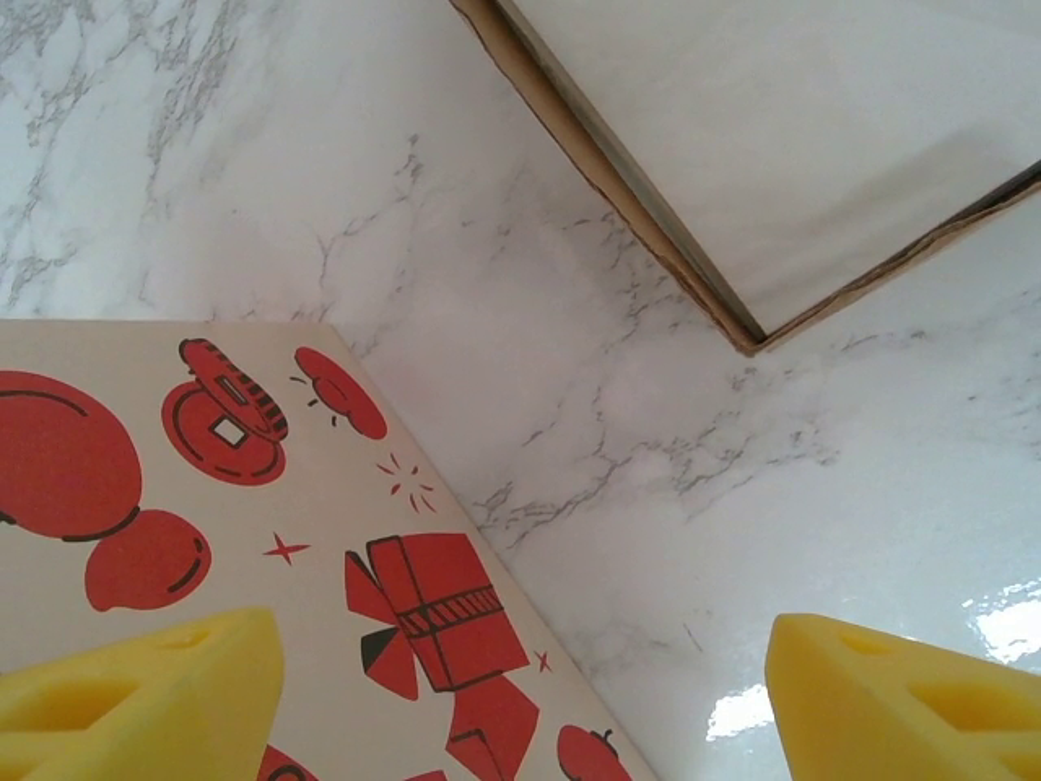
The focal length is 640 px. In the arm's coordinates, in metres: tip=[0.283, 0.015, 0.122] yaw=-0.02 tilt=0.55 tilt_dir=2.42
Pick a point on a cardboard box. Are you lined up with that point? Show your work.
Cardboard box: at (197, 471)
Going straight down, the gripper lands at: (683, 488)
Offset right in the picture ≈ -0.096 m
Offset up in the picture ≈ 0.013 m
Picture right, in the arm's axes = (cos(yaw), sin(yaw)) = (cos(-0.02), sin(-0.02)) = (1.000, -0.020)
Picture up, in the arm's axes = (-sin(yaw), cos(yaw)) = (0.020, 1.000)
Move = offset right × picture right + offset up × picture up = -0.096 × (1.000, -0.020) + 0.013 × (0.020, 1.000) = (-0.096, 0.015) m
Goal = tip + move = (0.283, 0.015) + (-0.096, 0.015) = (0.187, 0.030) m
Distance to move = √((-0.096)² + 0.015²) = 0.097 m
Lined up (within 0.02 m)? 0.097 ≥ 0.02, so no
